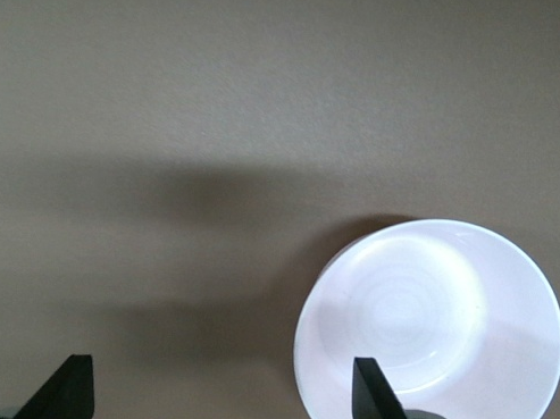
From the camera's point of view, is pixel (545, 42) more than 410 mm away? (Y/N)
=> N
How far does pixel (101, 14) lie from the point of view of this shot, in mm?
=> 206 mm
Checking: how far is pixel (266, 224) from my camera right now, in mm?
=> 226 mm
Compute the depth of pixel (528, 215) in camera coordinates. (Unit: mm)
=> 236 mm
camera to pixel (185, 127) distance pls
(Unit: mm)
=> 217 mm
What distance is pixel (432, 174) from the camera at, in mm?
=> 229 mm
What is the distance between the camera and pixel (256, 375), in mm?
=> 238 mm
